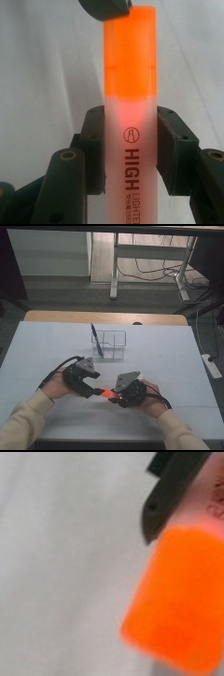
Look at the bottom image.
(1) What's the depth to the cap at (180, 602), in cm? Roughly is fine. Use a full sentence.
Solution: The cap at (180, 602) appears at a camera distance of 11 cm.
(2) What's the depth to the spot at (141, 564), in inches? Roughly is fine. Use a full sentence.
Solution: Relative to the camera, the spot at (141, 564) sits at a depth of 8 in.
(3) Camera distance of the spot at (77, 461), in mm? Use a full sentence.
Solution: The camera is separated from the spot at (77, 461) by 217 mm.
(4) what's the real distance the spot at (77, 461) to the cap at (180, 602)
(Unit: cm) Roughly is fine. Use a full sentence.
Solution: The spot at (77, 461) and the cap at (180, 602) sit about 12 cm from each other.
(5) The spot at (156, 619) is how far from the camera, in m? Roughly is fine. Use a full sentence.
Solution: Looking through the camera, the spot at (156, 619) is about 0.11 m away.
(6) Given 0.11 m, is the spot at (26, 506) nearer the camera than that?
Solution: No.
